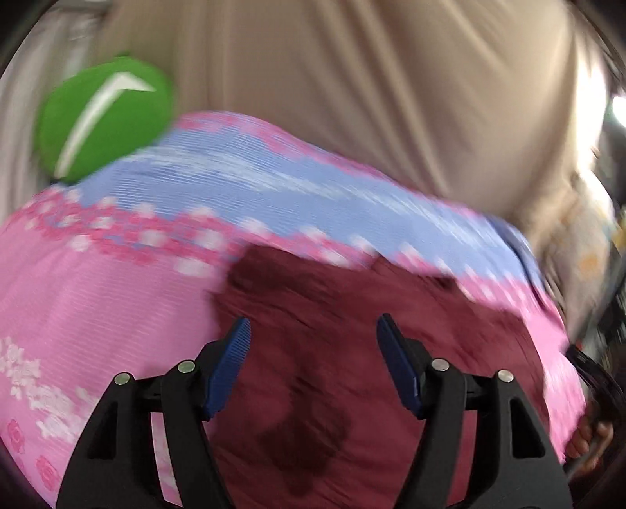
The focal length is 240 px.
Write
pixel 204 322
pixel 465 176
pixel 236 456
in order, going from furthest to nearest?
1. pixel 465 176
2. pixel 204 322
3. pixel 236 456

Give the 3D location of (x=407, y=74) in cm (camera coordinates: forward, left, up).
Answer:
(38.4, -20.5, 39.9)

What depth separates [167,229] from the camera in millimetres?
311

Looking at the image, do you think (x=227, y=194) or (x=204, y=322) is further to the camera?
(x=227, y=194)

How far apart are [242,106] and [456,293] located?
0.588m

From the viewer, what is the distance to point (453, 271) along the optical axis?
1.533 feet

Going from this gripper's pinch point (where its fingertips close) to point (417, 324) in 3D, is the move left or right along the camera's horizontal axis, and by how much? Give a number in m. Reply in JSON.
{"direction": "right", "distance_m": 0.116}

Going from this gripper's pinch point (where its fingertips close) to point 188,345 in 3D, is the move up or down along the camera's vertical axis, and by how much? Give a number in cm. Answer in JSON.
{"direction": "down", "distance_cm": 5.0}

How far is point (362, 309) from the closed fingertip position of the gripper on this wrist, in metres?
0.120

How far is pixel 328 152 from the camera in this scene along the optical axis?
57.8cm

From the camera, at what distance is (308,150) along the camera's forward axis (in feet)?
1.831

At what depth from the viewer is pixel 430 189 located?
629 mm

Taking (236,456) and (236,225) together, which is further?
(236,225)

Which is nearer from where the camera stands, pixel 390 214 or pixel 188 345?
pixel 188 345

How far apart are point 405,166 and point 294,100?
1.084 ft

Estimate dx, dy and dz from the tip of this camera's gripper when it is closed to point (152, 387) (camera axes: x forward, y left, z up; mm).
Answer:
(-68, 57, -11)

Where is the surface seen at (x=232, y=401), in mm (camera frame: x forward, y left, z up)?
(162, 64, -115)

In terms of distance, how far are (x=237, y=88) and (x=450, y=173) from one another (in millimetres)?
598

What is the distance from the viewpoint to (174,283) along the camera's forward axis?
25.1 cm

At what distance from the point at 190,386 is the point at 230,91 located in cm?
58.7

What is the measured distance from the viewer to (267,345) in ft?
0.673

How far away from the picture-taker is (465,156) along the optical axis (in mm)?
524

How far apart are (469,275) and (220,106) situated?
70.8 cm

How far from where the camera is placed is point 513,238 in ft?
1.944

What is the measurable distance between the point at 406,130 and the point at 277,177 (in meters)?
0.329

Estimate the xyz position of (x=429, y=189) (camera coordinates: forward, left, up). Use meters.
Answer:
(0.632, -0.340, 0.199)

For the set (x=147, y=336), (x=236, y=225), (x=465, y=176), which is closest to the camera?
(x=147, y=336)
